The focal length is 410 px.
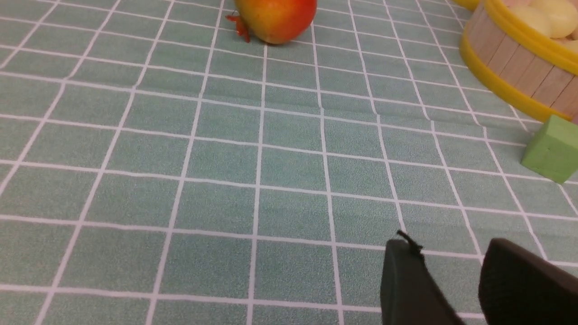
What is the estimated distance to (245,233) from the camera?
0.242 metres

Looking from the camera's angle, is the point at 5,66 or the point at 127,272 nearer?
the point at 127,272

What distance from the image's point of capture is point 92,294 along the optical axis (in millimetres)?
201

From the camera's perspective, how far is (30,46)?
12.72 inches

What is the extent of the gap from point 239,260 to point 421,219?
0.127m

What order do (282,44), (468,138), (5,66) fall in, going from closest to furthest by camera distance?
1. (5,66)
2. (468,138)
3. (282,44)

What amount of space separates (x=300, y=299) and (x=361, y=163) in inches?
4.77

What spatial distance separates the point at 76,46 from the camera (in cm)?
33.4

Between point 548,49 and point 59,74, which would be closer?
point 59,74

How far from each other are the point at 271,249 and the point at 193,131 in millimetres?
108

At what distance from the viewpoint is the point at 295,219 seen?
0.256m

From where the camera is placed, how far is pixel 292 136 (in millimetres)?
309

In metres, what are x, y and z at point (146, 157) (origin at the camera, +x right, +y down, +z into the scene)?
(-0.095, -0.007, 0.267)

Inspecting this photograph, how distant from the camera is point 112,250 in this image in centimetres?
21.9

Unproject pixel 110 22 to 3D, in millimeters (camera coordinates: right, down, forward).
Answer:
(-163, -130, 367)

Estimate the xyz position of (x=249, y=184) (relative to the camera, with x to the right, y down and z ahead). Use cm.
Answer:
(-2.8, 1.1, 26.8)

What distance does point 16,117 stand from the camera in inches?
10.61

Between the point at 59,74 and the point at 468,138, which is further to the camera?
the point at 468,138

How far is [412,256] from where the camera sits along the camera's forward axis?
10.3 centimetres

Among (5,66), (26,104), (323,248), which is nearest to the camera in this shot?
(323,248)

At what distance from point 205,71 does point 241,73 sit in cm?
3.1

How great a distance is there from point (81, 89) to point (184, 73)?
7.8cm

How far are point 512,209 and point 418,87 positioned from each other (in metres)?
0.147
